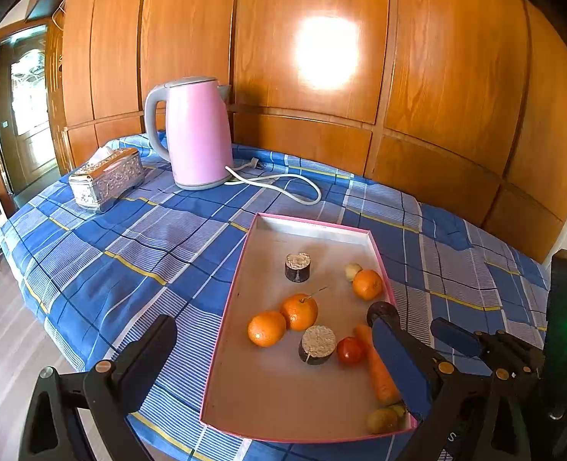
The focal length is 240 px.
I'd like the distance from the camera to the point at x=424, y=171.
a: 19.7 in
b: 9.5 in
a
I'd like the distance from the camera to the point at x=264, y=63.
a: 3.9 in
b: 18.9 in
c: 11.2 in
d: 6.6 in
b
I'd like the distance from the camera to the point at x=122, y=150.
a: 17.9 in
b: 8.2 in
a
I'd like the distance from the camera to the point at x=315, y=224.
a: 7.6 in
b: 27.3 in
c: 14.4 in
c
